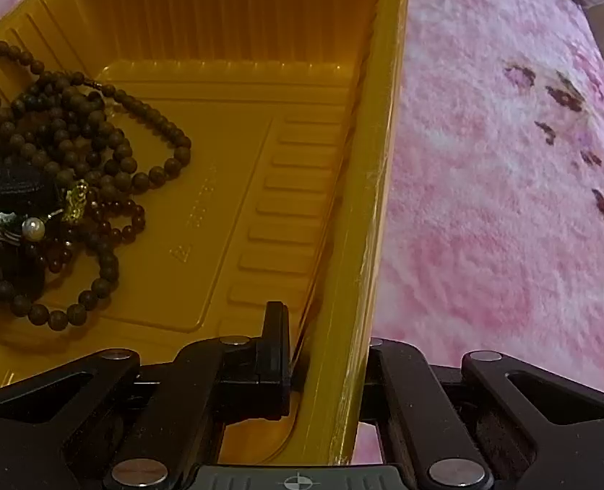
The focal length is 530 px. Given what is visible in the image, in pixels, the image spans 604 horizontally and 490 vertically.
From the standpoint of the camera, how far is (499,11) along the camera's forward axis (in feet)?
1.796

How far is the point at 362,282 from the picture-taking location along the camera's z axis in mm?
119

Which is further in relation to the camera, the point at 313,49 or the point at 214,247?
the point at 313,49

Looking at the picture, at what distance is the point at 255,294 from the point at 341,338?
94mm

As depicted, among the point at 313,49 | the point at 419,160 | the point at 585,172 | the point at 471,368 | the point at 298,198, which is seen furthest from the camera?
the point at 585,172

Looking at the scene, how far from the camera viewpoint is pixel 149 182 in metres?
0.234

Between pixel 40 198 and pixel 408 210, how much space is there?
0.719 ft

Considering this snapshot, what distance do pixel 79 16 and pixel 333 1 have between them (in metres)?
0.152

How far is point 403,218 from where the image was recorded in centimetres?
32.9

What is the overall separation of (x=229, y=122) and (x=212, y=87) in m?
0.034

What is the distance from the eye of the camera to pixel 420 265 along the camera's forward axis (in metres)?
0.315

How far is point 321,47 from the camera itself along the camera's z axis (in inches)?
10.98

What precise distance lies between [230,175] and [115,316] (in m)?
0.081

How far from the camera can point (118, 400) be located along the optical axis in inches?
3.11

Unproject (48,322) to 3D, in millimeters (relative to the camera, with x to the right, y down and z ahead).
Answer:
(-93, 31, 184)

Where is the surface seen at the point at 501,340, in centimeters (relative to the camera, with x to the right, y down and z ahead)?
(11.9, 5.9, 30.8)

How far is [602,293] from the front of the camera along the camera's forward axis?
369 mm

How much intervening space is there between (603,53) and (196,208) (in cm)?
152.4

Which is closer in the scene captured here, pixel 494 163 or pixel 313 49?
pixel 313 49

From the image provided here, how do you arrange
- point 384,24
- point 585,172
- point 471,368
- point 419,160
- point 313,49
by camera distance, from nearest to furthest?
point 471,368 → point 384,24 → point 313,49 → point 419,160 → point 585,172

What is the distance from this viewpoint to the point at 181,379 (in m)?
0.085

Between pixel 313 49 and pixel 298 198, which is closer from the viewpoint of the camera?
pixel 298 198

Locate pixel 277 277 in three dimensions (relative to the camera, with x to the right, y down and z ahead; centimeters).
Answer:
(-0.9, 1.2, 20.1)
